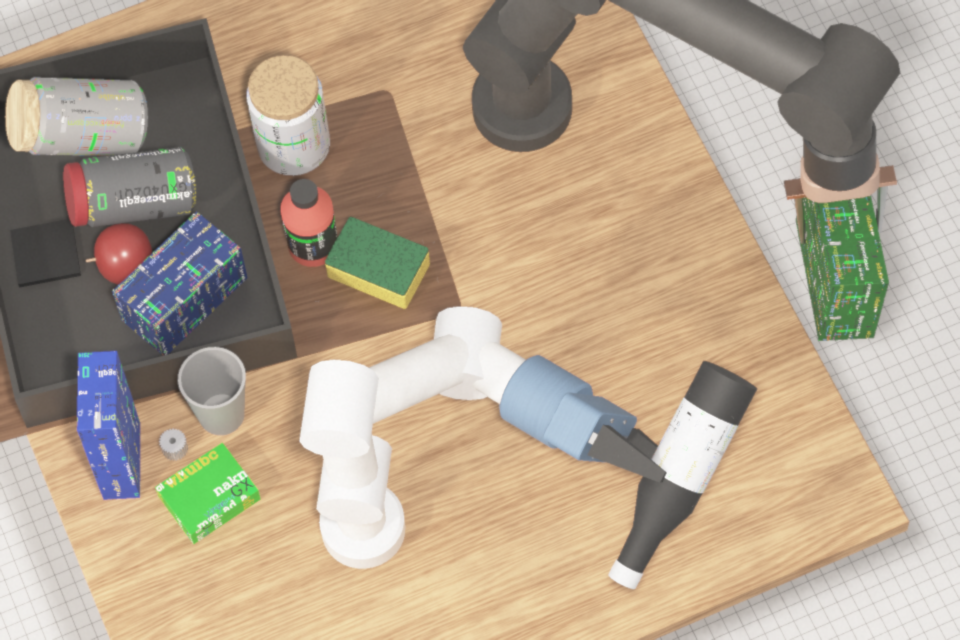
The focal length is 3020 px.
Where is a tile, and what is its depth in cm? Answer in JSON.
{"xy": [45, 253], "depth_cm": 332.4}
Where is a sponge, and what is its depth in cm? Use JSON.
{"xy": [377, 262], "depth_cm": 327.7}
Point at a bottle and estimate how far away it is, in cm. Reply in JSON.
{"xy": [308, 223], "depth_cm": 323.7}
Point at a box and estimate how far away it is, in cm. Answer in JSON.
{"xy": [109, 425], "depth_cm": 304.2}
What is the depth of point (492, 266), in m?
3.313
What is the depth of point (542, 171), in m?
3.362
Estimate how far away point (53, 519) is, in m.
3.973
